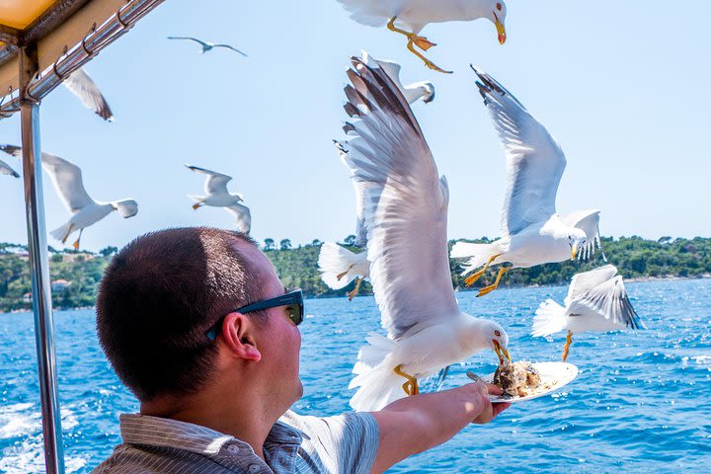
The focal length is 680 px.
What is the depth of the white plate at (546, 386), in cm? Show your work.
Endpoints: (473, 380), (575, 365)
True size: about 15.2 cm
Size in the image = sqrt((575 - 473)^2 + (380 - 365)^2) = 103 px
Depth = focal length * true size / size in the image = 680 * 15.2 / 103 = 100.3 cm
